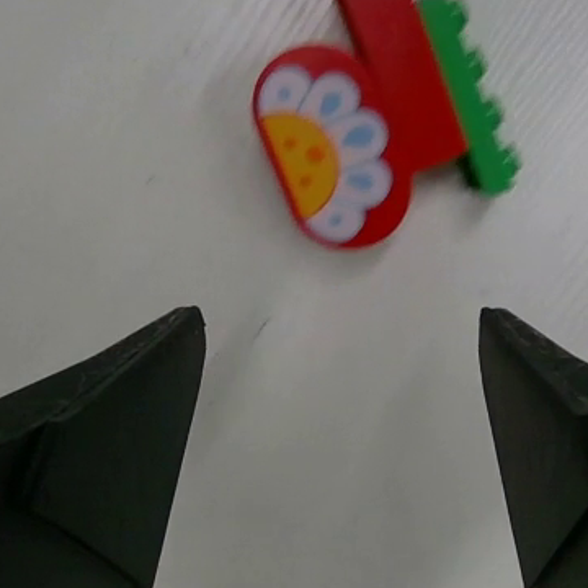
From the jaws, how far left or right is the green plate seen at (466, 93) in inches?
right 1.5
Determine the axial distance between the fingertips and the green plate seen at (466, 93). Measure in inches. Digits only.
3.0
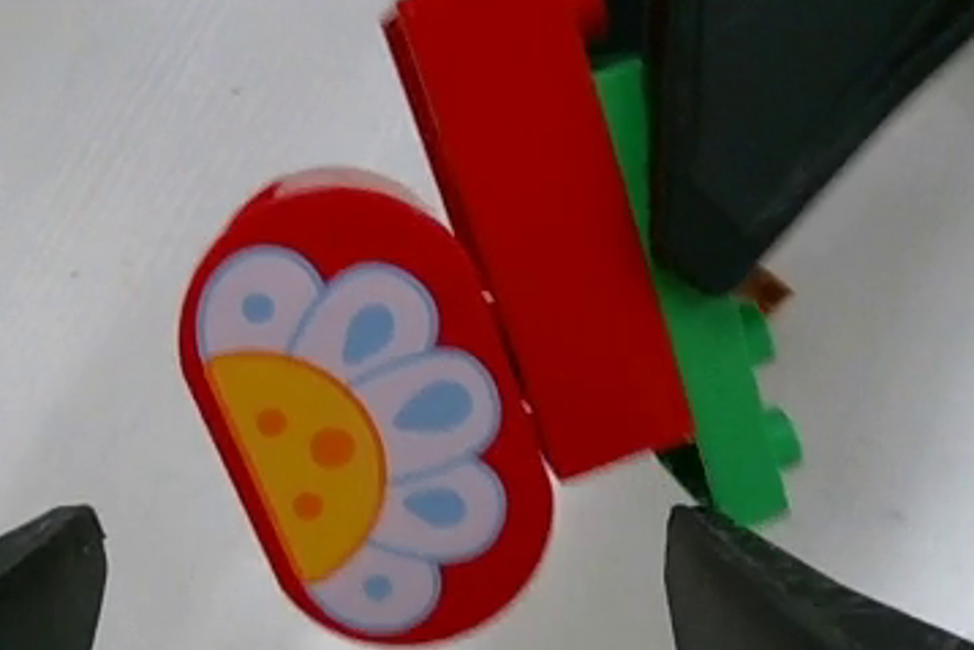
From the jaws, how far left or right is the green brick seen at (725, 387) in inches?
right 1.8
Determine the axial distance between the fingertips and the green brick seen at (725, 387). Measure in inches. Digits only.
0.3
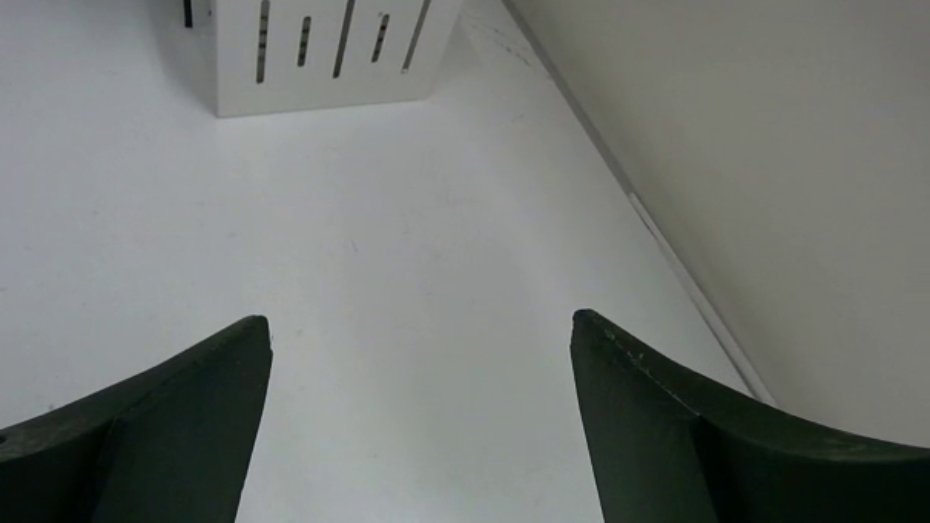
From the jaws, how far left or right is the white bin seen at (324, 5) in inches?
left 3.0
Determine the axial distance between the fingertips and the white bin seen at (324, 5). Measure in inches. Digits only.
13.0
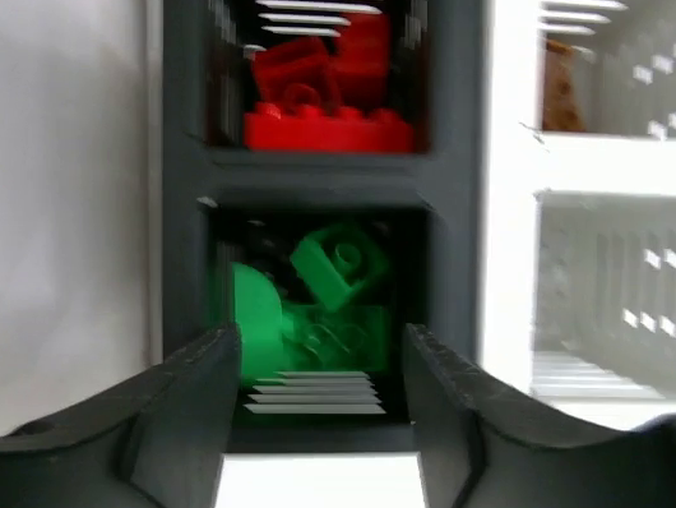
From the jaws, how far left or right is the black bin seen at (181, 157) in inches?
left 1.8
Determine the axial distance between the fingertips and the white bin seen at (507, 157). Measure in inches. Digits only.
2.2
